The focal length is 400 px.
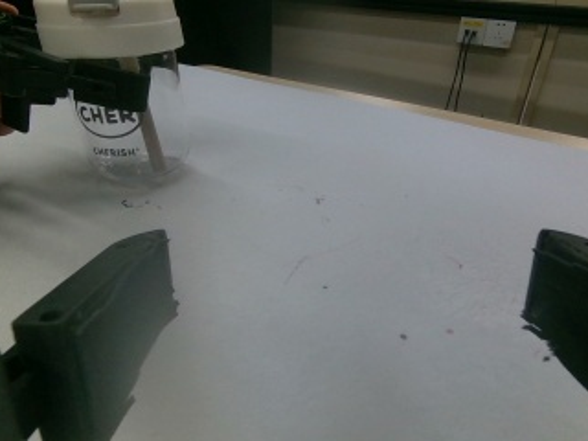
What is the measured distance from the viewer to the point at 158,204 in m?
0.272

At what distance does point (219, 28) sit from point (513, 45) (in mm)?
931

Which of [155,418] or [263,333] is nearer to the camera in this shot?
[155,418]

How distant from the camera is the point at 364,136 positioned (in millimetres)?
375

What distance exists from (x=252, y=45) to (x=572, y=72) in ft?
3.369

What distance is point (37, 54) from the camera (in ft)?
0.696

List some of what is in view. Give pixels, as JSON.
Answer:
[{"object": "clear jar", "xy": [129, 138]}]

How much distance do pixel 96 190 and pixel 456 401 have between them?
26.4cm

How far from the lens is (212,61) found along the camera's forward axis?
1.194m

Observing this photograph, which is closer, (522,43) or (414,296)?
(414,296)

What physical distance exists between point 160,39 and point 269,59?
1292mm

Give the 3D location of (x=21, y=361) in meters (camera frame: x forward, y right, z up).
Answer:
(0.062, -0.041, -0.021)

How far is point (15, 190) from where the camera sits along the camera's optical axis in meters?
0.292

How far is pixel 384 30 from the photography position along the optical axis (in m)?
1.411

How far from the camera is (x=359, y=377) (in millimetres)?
158

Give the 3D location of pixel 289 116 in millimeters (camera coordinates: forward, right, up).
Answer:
(421, -4, 109)

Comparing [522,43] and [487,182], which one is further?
[522,43]

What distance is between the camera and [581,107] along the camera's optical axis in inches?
48.35
